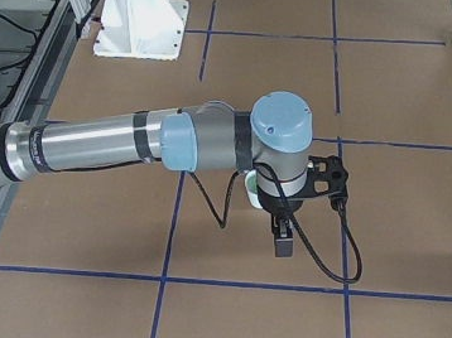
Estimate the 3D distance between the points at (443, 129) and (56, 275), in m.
1.033
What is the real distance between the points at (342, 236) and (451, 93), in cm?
56.9
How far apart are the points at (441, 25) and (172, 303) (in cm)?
117.9
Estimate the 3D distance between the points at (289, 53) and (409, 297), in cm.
77.5
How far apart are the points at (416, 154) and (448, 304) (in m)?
0.388
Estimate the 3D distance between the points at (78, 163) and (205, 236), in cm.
42.5
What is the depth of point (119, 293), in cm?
100.5
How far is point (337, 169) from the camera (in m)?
0.701
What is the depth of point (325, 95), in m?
1.330
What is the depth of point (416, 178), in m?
1.172
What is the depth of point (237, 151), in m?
0.584
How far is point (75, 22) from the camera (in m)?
1.468
